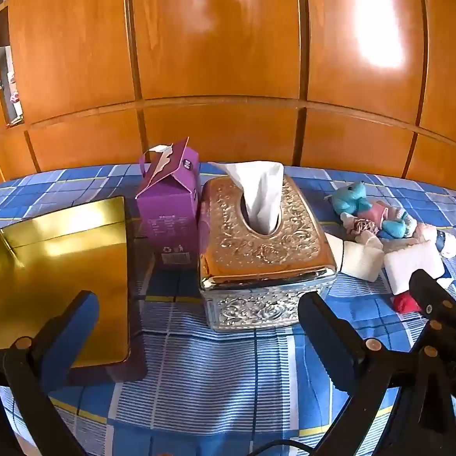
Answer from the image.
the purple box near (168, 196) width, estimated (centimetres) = 6.4
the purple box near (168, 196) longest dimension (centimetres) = 14.9
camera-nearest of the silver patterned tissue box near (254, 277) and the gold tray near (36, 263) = silver patterned tissue box
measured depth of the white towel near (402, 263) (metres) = 0.227
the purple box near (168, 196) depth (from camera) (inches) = 9.4
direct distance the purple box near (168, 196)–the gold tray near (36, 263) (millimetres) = 278
